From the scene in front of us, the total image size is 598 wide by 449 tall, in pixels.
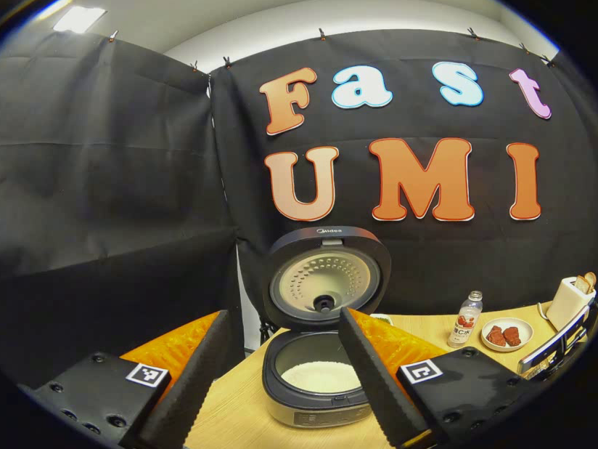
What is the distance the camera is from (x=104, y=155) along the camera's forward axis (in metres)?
0.510

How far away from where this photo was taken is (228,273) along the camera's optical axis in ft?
3.572

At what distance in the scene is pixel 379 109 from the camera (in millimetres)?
722

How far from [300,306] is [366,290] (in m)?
0.140

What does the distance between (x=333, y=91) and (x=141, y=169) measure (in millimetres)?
820

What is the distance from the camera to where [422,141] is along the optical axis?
67.0cm

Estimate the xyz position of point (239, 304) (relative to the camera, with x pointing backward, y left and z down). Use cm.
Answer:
(-116.9, 31.3, 49.6)

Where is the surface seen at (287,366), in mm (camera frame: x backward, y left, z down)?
(-416, 15, 350)

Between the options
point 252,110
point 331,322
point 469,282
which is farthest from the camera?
point 252,110

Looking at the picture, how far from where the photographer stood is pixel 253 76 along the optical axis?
96.4 cm

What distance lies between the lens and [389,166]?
740mm

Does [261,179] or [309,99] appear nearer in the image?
[309,99]

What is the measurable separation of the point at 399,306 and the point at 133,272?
0.961m

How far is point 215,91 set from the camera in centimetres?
105.0

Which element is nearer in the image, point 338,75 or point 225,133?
point 338,75

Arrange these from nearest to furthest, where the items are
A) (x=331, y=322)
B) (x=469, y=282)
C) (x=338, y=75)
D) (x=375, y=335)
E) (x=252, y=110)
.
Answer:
(x=375, y=335)
(x=331, y=322)
(x=469, y=282)
(x=338, y=75)
(x=252, y=110)

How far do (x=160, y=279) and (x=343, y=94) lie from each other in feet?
3.448

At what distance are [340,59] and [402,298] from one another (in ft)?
3.740

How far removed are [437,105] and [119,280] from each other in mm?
1248

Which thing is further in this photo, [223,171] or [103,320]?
[223,171]

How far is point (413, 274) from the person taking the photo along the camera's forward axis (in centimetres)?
76.6

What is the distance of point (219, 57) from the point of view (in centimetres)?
105.7

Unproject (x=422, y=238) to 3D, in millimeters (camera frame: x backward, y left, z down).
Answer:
(-736, -438, 61)
